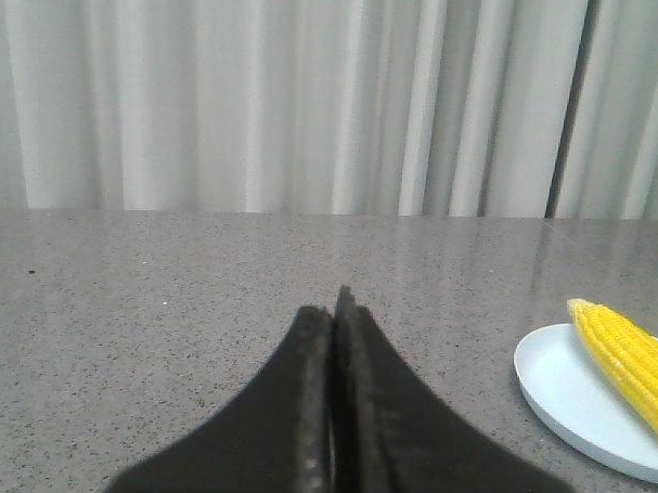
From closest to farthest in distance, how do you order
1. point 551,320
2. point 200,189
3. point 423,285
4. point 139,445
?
1. point 139,445
2. point 551,320
3. point 423,285
4. point 200,189

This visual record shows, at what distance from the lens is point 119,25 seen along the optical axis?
685 millimetres

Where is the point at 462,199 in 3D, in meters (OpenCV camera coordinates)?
(0.213, -0.074, 0.843)

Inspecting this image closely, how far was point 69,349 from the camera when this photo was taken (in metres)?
0.462

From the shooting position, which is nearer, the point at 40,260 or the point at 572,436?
the point at 572,436

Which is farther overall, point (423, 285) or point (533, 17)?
point (533, 17)

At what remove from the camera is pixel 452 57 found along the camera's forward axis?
0.763 meters

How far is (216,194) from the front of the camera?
2.640 ft

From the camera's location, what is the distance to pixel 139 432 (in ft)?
1.231

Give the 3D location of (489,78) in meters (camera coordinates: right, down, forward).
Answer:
(0.236, -0.247, 0.771)

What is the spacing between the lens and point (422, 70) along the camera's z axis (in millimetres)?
752

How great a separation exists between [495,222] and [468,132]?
145mm

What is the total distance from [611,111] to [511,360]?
0.545m

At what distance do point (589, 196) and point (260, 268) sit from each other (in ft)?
1.906

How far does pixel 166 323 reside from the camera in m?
0.505

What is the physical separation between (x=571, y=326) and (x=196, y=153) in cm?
55.0

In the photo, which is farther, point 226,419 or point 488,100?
point 488,100

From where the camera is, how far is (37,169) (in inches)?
29.55

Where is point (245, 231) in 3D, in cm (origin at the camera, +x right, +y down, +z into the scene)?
(-11.5, -2.1, 73.5)

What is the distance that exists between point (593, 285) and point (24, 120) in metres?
0.758

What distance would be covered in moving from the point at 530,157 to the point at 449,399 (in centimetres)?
53.4

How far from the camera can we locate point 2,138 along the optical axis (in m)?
0.745

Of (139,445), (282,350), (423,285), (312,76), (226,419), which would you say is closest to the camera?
(226,419)
